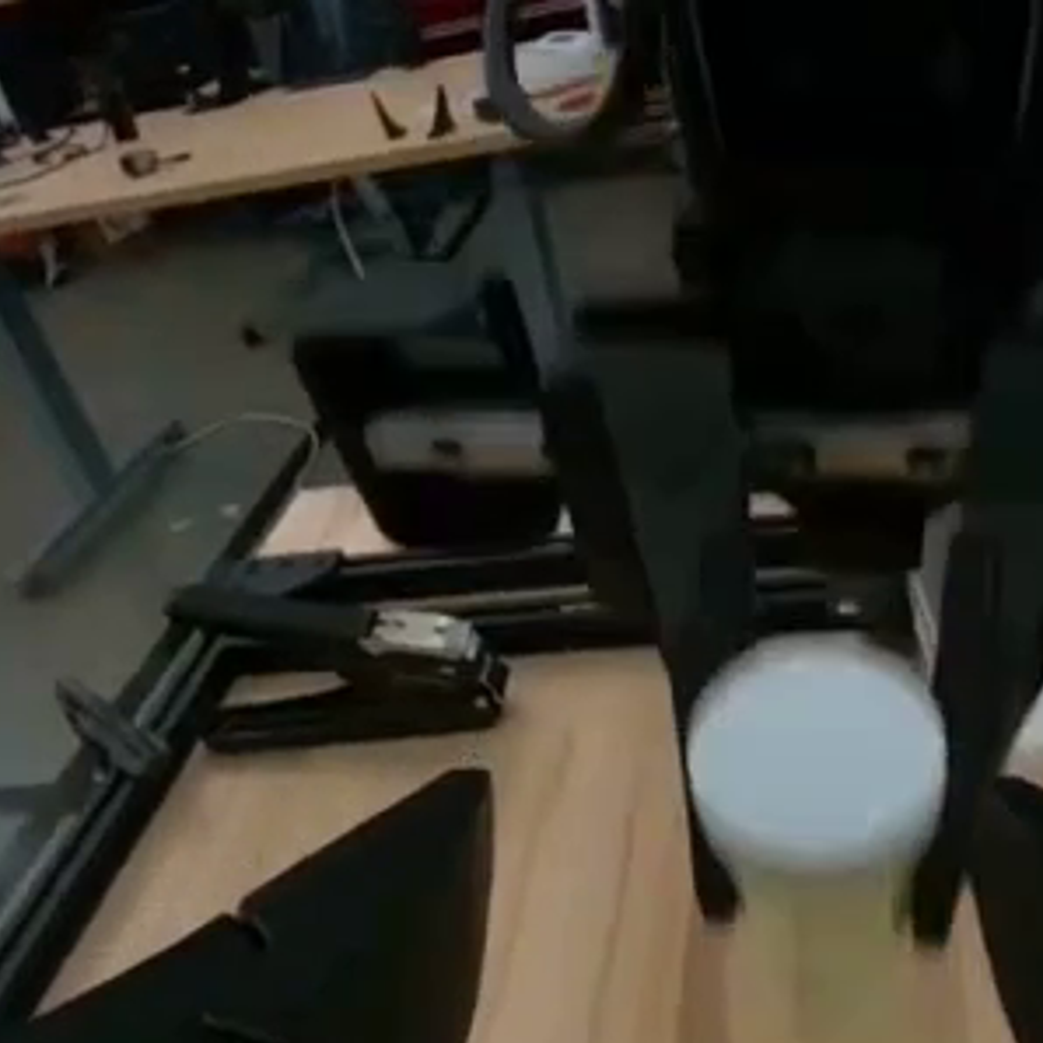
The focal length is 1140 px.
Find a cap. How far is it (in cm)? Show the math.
Position in the image: (820, 736)
Opposite edges: (687, 757), (943, 757)
Size in the image = 943 - 687 = 256 px
Physical size ~ 2.5 cm
Distance = focal length * physical size / size in the image = 1140 * 2.5 / 256 = 11.1 cm
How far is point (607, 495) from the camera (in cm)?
17.0
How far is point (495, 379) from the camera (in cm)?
17.9
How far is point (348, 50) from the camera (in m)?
2.843
